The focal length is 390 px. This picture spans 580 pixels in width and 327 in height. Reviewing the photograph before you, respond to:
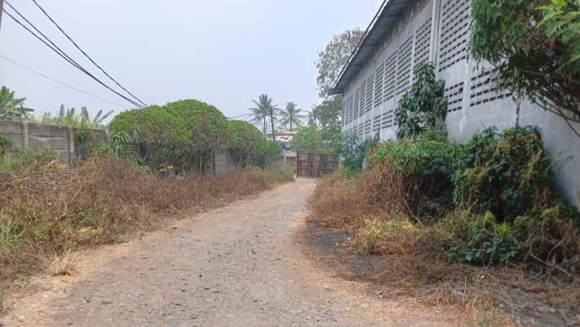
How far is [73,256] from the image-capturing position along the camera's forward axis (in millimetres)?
4824

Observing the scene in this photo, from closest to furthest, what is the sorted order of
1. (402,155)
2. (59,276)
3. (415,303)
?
(415,303), (59,276), (402,155)

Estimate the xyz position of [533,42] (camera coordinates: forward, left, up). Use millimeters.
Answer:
(3830, -2378, 1176)

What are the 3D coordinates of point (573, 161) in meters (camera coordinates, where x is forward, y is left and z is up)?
(4.54, -3.28, 0.03)

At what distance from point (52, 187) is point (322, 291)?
4.77 m

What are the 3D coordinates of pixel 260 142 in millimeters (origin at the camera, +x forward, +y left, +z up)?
(20641, 1538, 1101)

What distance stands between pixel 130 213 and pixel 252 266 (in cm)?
314

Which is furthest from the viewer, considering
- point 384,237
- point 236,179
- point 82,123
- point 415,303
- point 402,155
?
point 236,179

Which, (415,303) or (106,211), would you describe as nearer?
(415,303)

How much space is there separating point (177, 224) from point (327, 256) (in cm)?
356

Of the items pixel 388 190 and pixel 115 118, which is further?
pixel 115 118

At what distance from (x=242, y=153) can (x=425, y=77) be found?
11.2 metres

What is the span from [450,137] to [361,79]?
1078 cm

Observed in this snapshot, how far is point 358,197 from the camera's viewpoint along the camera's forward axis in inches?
279

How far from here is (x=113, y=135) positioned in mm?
9648

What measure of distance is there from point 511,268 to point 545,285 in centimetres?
43

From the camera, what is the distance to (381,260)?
493 cm

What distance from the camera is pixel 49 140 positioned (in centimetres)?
786

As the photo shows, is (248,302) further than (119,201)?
No

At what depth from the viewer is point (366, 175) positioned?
7574mm

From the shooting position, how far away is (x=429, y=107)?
8484 millimetres

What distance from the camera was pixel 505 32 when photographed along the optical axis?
3.88 metres

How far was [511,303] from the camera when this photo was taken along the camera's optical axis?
3.48 metres
